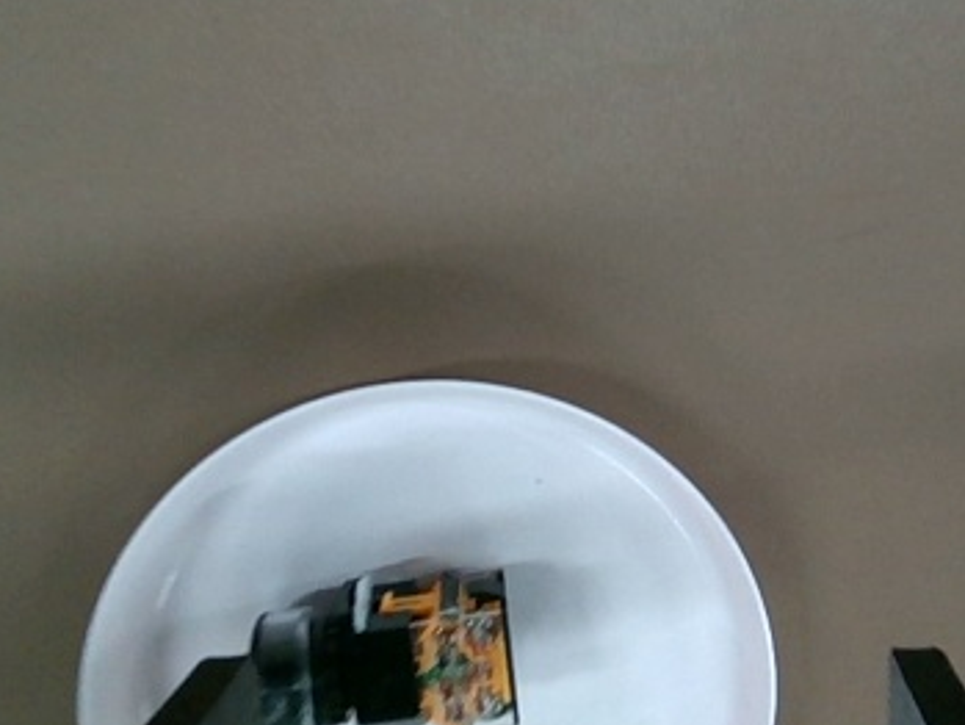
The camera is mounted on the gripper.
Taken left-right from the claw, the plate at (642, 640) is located 1.2 centimetres right.
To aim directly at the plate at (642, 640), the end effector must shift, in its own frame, down.
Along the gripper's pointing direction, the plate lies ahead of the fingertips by 13.9 centimetres.
